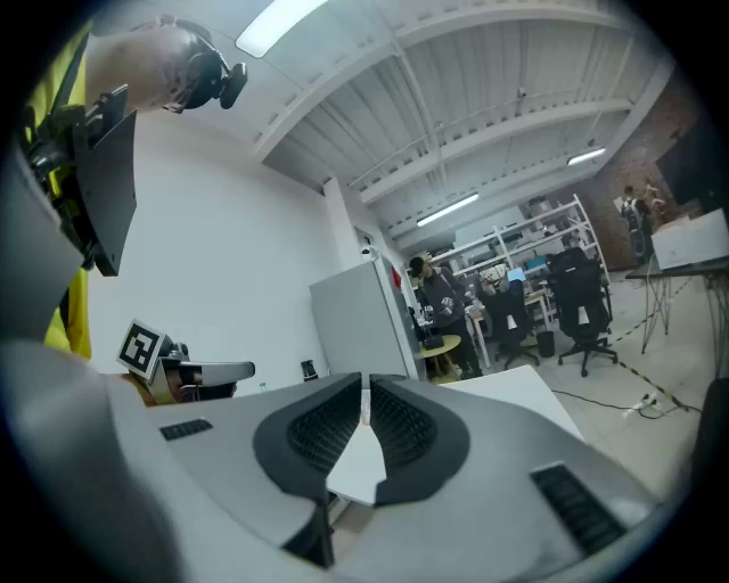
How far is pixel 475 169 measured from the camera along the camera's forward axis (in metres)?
2.199

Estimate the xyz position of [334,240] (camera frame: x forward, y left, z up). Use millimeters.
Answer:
(1834, 350, 539)

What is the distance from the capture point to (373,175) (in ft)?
6.823

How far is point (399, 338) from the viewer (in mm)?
920

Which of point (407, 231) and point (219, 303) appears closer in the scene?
point (219, 303)

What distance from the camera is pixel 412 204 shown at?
3012mm

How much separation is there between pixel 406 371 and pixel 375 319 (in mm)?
349

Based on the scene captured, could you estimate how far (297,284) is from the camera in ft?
3.964

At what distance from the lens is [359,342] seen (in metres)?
1.010

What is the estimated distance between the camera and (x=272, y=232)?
1143 millimetres

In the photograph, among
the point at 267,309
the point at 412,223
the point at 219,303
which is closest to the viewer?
the point at 219,303

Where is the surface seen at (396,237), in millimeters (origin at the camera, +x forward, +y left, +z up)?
(3998, -740, 1259)

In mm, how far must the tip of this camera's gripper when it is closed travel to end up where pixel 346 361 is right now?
1013

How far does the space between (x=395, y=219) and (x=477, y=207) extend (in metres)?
1.775

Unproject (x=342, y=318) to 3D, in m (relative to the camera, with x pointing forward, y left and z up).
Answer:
(1.056, 0.149, -0.178)

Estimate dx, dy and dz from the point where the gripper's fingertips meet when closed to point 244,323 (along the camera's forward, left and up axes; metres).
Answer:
(0.684, 0.637, -0.128)

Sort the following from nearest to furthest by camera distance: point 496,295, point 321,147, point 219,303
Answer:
point 219,303 → point 321,147 → point 496,295

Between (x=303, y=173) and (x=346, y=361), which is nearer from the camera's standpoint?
(x=346, y=361)

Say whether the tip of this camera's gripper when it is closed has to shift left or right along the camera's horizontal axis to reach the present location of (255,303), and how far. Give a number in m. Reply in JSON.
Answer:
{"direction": "left", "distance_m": 0.626}

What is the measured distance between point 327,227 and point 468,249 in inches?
113.39

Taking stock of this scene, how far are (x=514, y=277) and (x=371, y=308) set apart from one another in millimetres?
1958

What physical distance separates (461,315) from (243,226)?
6.784ft

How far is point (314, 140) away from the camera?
4.444 feet

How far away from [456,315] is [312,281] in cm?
143.6

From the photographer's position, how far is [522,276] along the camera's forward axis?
5.745ft

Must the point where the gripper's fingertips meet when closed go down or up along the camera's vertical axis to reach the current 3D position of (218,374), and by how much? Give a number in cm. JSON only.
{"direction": "down", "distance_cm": 5.8}

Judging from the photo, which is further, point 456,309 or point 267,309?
point 456,309
